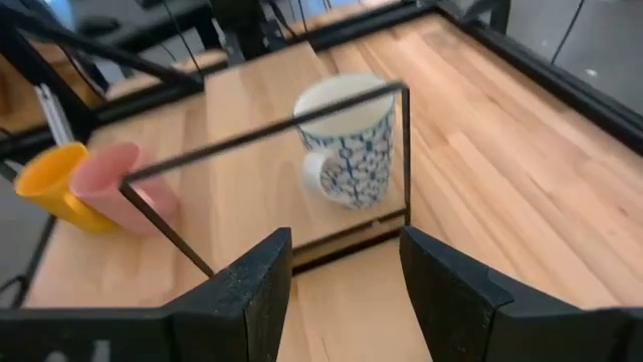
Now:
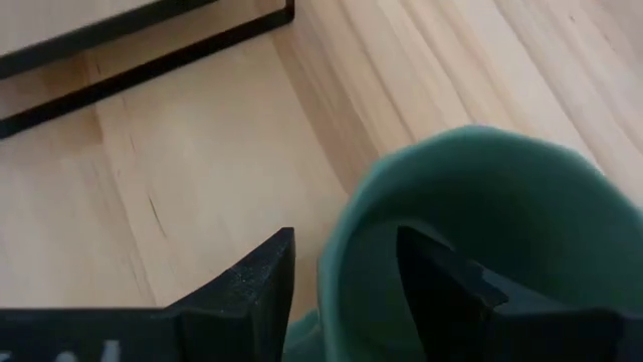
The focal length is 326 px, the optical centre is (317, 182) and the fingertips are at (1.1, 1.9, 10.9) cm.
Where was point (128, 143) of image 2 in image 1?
[311, 299]
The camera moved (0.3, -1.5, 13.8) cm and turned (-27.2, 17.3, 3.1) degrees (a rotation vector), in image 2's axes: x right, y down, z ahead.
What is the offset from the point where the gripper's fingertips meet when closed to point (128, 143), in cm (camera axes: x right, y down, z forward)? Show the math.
Same point in image 1: (311, 299)
Lens distortion: small
Corrected for the turn = (311, 299) rotated by (27.2, -17.3, -3.1) degrees = (212, 143)
Parallax in x = 212 - 128 = 84 px
Pixels from centre = 212 - 317 = -105 px
Depth = (focal length · move right - pixels from centre · move ahead) / parallax = (326 · 0.3 - (-105) · 13.8) / 84 = (97.8 - (-1449)) / 84 = 1546.8 / 84 = 18.4 cm
Right of the camera ≈ -10.8 cm
Down from the camera ≈ -2.3 cm
Offset = (right, down, depth) - fingertips = (-10.8, -2.3, 18.4) - (1.1, 1.9, 10.9) = (-11.9, -4.2, 7.5) cm
Between the fingers? no
